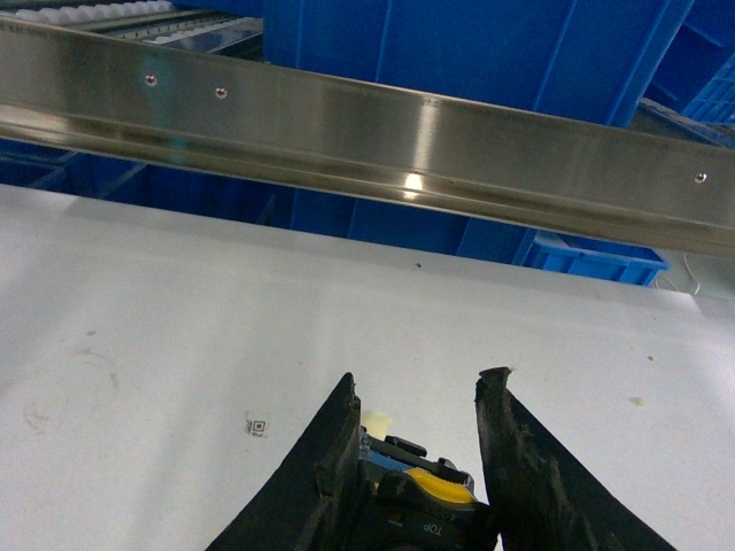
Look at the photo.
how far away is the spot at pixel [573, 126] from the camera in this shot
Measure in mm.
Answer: Around 362 mm.
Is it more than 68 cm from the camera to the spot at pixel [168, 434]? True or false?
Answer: False.
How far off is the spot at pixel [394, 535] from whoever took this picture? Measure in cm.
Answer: Around 7.8 cm.
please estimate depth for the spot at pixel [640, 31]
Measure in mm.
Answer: Around 341 mm.
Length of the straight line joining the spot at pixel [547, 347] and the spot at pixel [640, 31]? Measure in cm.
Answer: Around 26.8 cm.
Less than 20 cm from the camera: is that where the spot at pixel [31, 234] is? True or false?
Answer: False.
